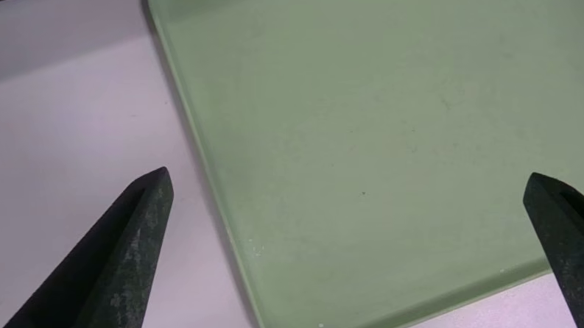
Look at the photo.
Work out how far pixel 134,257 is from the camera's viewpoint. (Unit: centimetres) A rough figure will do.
Approximately 10 cm
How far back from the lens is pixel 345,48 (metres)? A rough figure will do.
Approximately 0.31 m
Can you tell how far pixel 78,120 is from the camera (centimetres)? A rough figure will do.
Approximately 30 cm
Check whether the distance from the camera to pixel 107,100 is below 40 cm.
Yes
